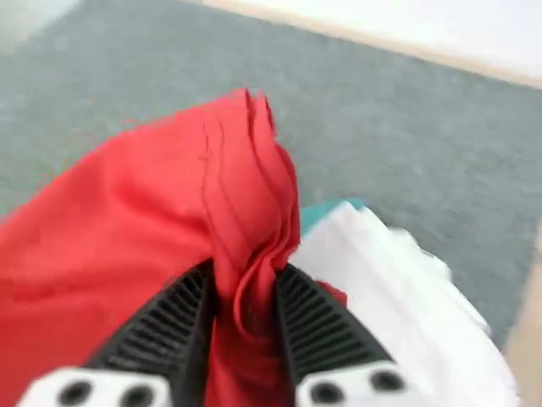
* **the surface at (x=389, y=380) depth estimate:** 3.0 inches
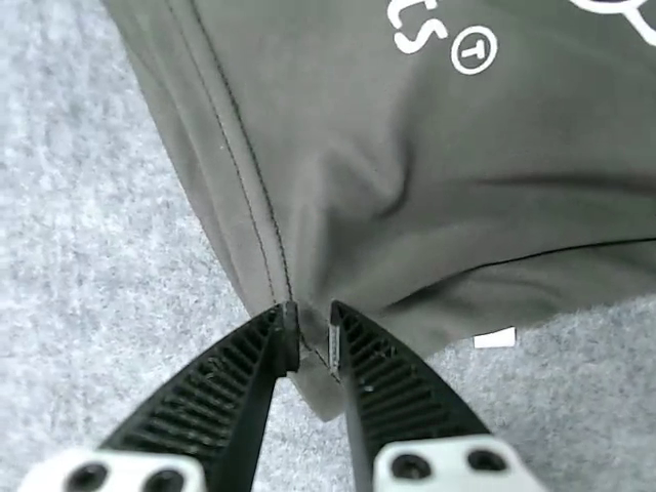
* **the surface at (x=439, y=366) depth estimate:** 6.4 inches
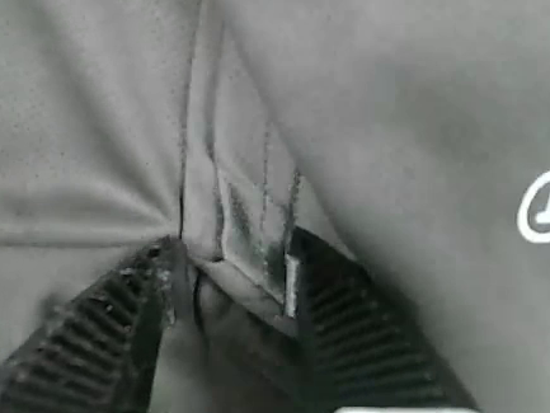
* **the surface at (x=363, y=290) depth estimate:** 4.3 inches
